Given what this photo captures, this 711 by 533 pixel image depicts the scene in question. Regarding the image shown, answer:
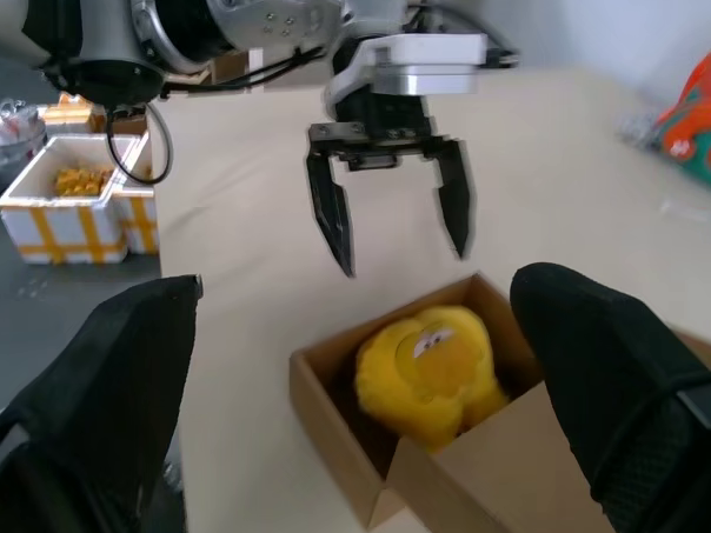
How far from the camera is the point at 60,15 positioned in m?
0.261

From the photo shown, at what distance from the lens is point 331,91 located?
29.0 centimetres

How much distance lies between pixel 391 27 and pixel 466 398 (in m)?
0.215

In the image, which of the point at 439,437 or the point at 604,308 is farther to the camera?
the point at 439,437

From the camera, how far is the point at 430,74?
217 mm

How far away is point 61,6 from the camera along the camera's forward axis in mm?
261

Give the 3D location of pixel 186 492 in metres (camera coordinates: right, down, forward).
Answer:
(-0.096, 0.129, 0.259)

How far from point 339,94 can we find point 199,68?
105 millimetres

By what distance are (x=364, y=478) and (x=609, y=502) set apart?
6.67 inches

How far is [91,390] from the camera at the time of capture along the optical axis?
0.058 meters

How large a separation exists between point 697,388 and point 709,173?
65.7 cm

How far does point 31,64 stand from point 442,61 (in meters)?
0.251

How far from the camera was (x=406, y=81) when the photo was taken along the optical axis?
8.66 inches

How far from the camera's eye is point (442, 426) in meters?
0.243

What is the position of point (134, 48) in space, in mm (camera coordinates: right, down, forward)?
(-141, -139, 284)

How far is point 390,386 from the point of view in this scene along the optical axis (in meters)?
0.252

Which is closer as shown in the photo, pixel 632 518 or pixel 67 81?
pixel 632 518

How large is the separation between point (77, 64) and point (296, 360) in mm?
227

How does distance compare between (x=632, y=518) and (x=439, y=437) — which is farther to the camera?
(x=439, y=437)

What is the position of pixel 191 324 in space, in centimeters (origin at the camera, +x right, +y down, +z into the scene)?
(-3.4, 1.2, 9.4)

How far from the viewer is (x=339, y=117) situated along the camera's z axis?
29.3 cm
